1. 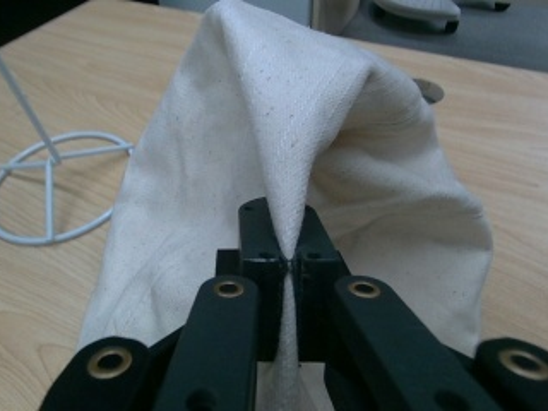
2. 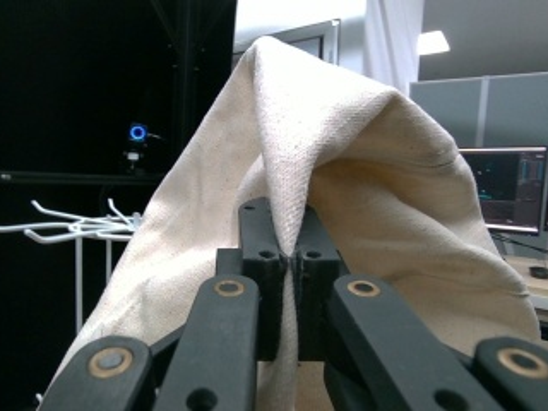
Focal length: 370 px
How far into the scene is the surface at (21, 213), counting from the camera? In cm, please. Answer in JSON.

{"estimate_cm": 113.2}

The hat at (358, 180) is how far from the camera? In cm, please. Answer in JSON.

{"estimate_cm": 15.1}

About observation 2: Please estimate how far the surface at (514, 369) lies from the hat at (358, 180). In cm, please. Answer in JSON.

{"estimate_cm": 10.0}

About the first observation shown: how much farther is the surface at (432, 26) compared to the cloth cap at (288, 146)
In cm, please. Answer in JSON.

{"estimate_cm": 165.7}

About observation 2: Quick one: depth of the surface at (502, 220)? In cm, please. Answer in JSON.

{"estimate_cm": 159.6}

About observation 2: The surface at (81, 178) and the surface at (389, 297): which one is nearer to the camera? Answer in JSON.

{"estimate": "surface at (389, 297)"}

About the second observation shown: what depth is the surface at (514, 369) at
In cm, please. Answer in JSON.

{"estimate_cm": 5.7}

